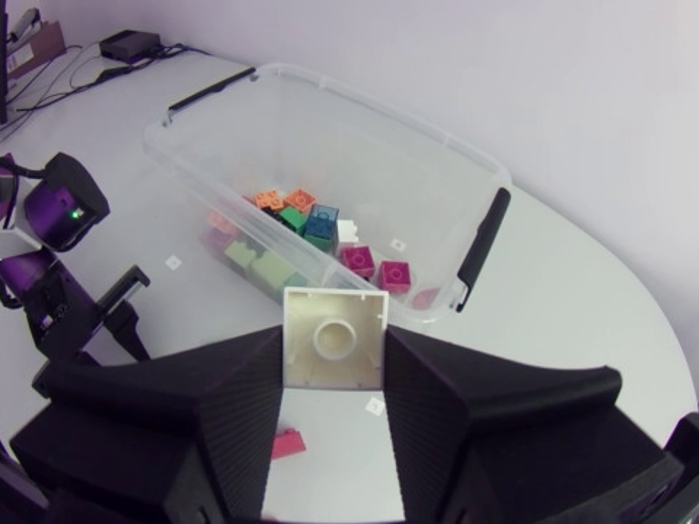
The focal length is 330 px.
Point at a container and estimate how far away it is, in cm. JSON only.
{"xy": [281, 131], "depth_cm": 38.0}
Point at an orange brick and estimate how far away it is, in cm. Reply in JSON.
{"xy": [300, 198], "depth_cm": 41.8}
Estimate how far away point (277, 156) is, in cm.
40.6
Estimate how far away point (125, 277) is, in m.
0.253
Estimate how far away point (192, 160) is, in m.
0.304
